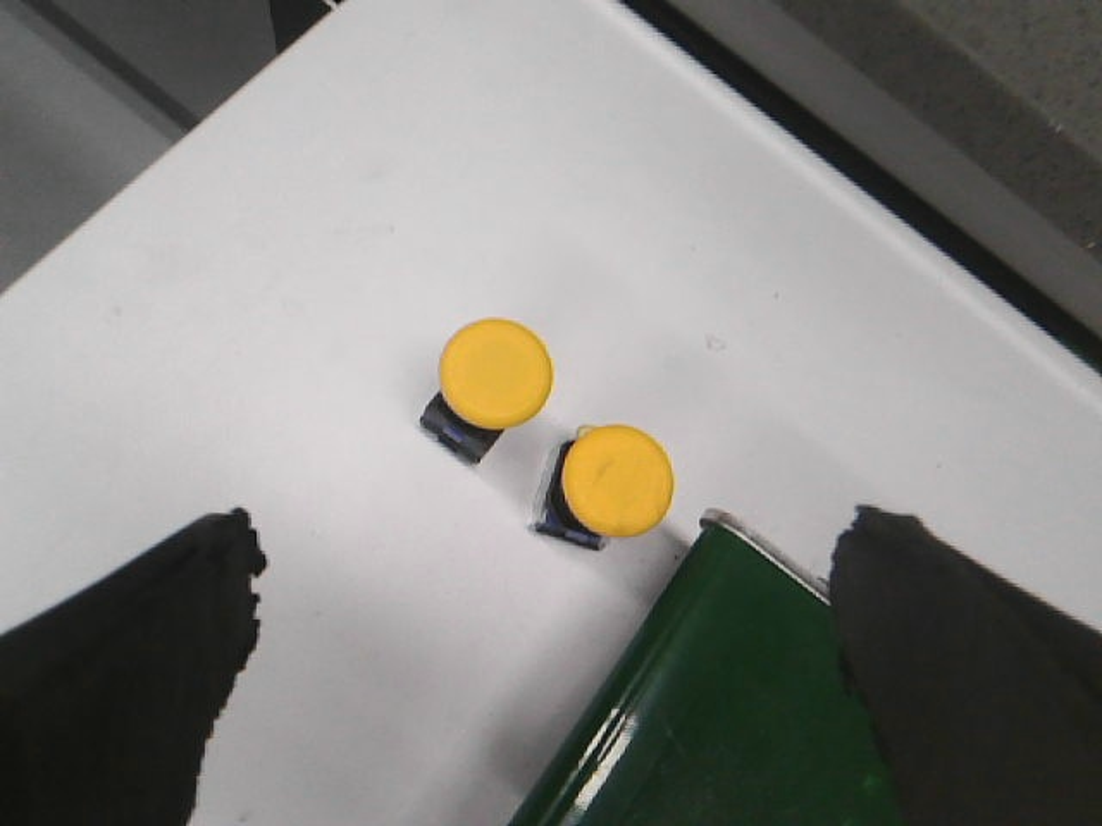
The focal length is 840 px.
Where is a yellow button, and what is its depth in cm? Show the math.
Location: (495, 362)
Edges: (439, 374), (551, 374)
Span in pixels = 551 - 439 = 112 px
Physical span ~ 3.7 cm
Depth = focal length * physical span / span in pixels = 840 * 3.7 / 112 = 27.8 cm
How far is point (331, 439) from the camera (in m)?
0.34
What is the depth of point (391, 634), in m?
0.32
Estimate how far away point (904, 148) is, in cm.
39.2
